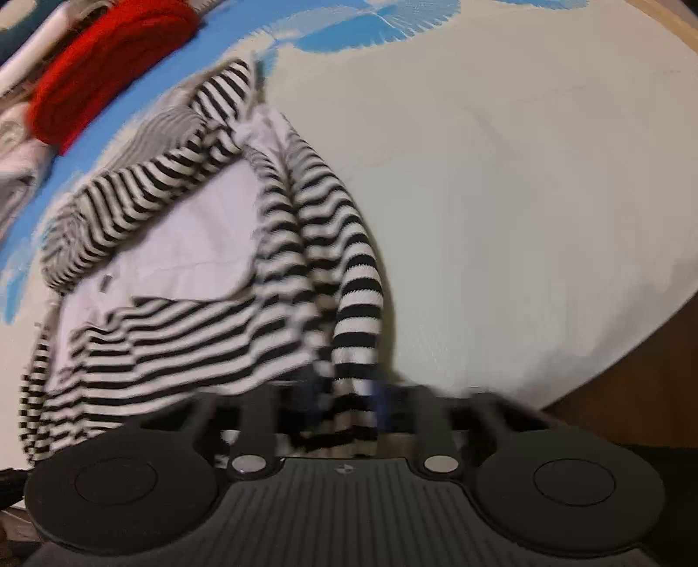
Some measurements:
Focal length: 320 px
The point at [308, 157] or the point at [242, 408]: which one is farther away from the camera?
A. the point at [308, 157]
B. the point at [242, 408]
A
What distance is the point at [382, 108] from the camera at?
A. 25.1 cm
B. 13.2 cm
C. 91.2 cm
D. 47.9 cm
A
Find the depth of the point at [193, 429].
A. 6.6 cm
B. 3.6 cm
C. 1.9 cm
A
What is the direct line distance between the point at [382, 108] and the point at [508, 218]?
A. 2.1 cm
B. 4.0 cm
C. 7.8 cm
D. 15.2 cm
D
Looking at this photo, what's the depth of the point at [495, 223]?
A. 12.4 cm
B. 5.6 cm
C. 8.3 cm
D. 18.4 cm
D
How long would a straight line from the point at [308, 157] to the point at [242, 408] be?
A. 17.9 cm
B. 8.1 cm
A
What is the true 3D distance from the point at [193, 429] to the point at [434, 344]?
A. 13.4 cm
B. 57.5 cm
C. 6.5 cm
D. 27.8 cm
A
